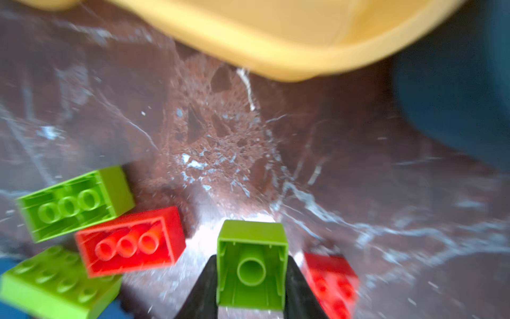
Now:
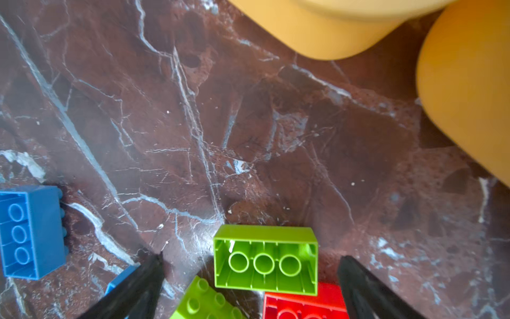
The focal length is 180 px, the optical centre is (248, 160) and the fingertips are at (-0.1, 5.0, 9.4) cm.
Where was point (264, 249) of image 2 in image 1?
[62, 194]
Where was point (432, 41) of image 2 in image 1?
out of view
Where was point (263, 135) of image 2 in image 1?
[57, 96]
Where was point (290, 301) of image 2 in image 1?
[96, 232]
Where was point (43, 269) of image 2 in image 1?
out of view
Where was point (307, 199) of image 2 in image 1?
[113, 141]
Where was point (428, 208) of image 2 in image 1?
[209, 113]
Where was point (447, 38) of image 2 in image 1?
out of view
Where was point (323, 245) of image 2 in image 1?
[142, 178]
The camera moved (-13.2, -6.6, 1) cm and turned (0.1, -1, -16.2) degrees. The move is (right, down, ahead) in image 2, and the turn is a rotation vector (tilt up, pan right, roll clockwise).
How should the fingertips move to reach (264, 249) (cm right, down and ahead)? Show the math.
In image 1: (62, 194)
Lens distortion: small
Without the rotation = (62, 194) rotated by (-0.1, 1, 16.2) degrees = (66, 142)
Disparity in x = 66 - 264 = -198 px
Pixels from centre = 66 - 248 = -182 px
Depth = (focal length * move right - pixels from centre * move ahead) / disparity = (180 * (-13.2) - (-182) * 1) / (-198) = (-2376 - (-182)) / (-198) = -2194 / (-198) = 11.1 cm
Right of the camera: about 1.0 cm
Down from the camera: about 5.1 cm
Offset = (right, down, depth) - fingertips = (1.0, 5.1, 11.1) - (-0.1, 5.0, 9.4) = (1.1, 0.1, 1.7) cm
Between the fingers? maybe
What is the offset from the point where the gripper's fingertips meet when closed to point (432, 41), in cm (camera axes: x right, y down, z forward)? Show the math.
In image 1: out of view, so can't triangulate
Depth by eye: about 9.0 cm
Right of the camera: about 9.2 cm
Down from the camera: about -5.6 cm
Offset = (right, down, depth) - fingertips = (9.2, -5.6, 9.0) - (-0.1, 5.0, 9.4) = (9.3, -10.6, -0.4) cm
Between the fingers? no
